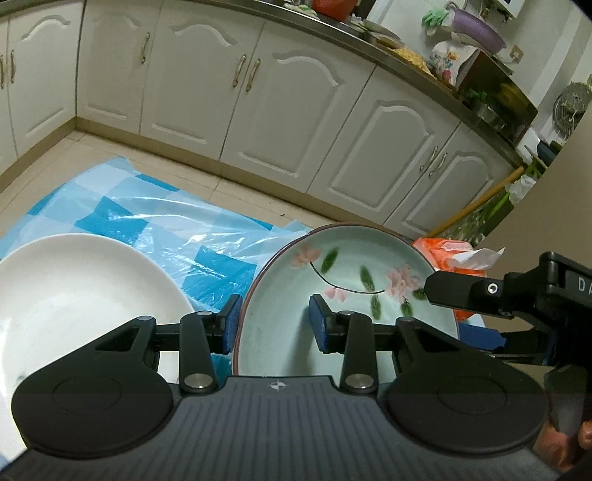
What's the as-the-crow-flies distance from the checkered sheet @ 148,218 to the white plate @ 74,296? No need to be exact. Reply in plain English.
Straight-line distance, the checkered sheet @ 148,218 to the white plate @ 74,296: 0.10 meters.
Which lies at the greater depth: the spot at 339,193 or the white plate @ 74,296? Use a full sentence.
Measured from the camera, the farther of the spot at 339,193 and the white plate @ 74,296 is the spot at 339,193.
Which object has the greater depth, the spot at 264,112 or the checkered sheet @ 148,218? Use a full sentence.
In this photo, of the spot at 264,112 and the checkered sheet @ 148,218, the more distant one is the spot at 264,112.
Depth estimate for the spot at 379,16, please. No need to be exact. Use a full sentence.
Along the camera's viewing axis, the spot at 379,16 is 0.93 meters out.
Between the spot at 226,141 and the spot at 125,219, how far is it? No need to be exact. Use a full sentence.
As the crow flies, the spot at 125,219 to the spot at 226,141 is 0.87 meters.
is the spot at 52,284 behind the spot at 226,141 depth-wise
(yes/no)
no
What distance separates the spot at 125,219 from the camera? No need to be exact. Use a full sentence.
The spot at 125,219 is at a depth of 0.21 meters.
